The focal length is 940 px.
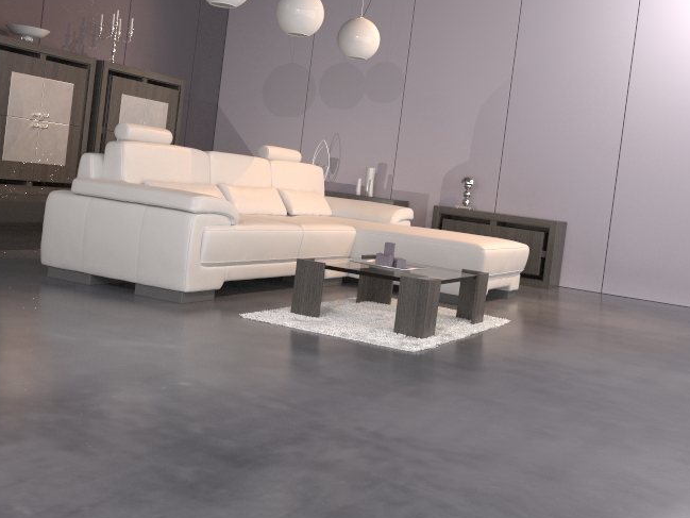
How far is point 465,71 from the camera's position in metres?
8.30

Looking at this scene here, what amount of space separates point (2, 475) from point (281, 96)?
7.40 meters

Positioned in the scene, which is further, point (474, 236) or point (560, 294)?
point (560, 294)

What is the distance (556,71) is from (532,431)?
5.59 metres

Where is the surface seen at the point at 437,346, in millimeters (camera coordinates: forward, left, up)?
(4228, -414, -389)

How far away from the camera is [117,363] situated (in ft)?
10.4

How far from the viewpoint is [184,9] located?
28.6 ft

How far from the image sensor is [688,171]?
24.6 ft

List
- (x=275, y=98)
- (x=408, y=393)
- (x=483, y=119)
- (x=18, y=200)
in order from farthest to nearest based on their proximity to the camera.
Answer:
1. (x=275, y=98)
2. (x=483, y=119)
3. (x=18, y=200)
4. (x=408, y=393)

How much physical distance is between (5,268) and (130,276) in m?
0.84

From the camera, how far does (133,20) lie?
8.11 metres

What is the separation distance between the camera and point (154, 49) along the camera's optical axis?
8.43 metres

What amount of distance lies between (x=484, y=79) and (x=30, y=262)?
441 cm

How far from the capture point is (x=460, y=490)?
2260 mm

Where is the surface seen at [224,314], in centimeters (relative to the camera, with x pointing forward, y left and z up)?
(443, 56, -26)

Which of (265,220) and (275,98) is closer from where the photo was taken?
(265,220)

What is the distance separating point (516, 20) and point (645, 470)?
6.11 meters

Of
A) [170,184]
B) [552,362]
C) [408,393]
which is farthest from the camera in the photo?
[170,184]

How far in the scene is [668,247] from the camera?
24.9 ft

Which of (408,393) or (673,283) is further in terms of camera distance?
(673,283)

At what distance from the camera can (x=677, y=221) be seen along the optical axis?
755cm

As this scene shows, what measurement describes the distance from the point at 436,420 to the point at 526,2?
5.95m

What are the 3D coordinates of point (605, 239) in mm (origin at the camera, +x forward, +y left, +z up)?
(7804, -2171, 160)
